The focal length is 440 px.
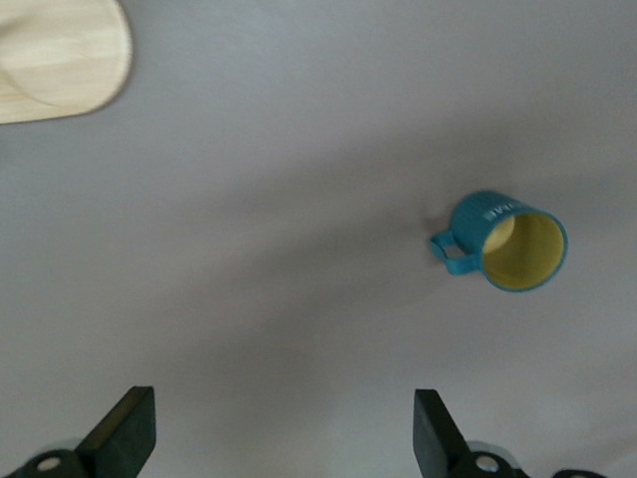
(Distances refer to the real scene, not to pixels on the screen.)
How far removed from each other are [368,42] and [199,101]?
0.578 ft

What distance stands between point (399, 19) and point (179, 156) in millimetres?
256

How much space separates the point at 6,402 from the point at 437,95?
2.021ft

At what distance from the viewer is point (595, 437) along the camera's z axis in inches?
23.82

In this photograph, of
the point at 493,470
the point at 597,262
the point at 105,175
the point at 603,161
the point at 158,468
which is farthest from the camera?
the point at 158,468

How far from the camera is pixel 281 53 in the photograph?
1.389ft

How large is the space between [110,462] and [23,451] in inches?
22.90

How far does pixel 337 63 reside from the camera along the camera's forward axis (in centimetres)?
42.9

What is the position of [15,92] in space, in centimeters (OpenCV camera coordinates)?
(-29.0, -14.0, 41.2)

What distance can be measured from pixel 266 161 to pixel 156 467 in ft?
1.410

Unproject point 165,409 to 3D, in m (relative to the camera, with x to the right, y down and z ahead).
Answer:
(-0.192, 0.213, 0.549)

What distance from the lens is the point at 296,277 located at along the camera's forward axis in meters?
0.502

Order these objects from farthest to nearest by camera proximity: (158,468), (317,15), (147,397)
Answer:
(158,468), (317,15), (147,397)

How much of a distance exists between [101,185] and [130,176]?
3.2 cm

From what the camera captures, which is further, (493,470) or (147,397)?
(147,397)

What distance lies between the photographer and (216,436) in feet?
1.859

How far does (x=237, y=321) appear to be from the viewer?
0.515 meters

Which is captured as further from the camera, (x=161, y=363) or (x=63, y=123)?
(x=161, y=363)

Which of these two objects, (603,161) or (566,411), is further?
(566,411)

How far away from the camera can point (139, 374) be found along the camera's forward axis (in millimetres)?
530

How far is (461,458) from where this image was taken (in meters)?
0.112

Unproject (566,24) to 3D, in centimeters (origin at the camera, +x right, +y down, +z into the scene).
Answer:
(24.5, -21.3, 43.1)

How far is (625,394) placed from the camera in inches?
23.02
